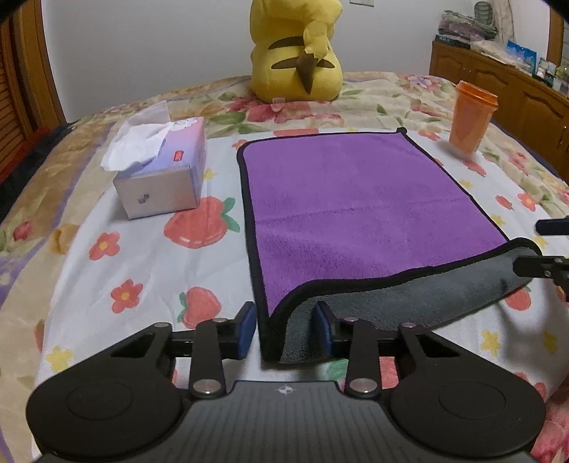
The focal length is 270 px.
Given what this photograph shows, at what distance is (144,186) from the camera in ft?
0.800

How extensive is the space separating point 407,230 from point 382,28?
69.23 inches

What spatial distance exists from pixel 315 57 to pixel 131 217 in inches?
19.82

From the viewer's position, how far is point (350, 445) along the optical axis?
1.57 inches

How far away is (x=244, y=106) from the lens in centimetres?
58.5

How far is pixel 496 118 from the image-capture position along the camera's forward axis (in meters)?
1.039

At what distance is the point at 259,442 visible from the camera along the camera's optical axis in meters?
0.041

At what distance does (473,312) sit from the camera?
184 mm

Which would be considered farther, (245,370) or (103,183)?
(103,183)

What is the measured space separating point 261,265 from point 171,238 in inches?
4.00

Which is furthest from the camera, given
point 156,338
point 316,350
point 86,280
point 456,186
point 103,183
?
point 103,183

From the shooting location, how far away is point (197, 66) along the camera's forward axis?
1.214 metres

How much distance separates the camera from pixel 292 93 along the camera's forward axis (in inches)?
21.55

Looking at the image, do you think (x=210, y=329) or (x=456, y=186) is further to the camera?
(x=456, y=186)

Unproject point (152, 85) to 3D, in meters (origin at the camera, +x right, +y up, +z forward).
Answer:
(-0.808, 0.962, 1.216)

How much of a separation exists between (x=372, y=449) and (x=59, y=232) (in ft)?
1.382

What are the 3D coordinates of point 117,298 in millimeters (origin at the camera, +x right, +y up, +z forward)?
(-150, -46, 195)

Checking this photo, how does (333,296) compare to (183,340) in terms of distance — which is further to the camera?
(333,296)

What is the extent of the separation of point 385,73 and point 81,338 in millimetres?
1125

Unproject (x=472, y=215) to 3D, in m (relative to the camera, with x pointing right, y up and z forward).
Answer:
(0.228, 0.038, 0.268)

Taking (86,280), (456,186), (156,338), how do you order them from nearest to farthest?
(156,338) < (86,280) < (456,186)

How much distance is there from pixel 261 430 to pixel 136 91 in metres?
1.771

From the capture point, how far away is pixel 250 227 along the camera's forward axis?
250 millimetres
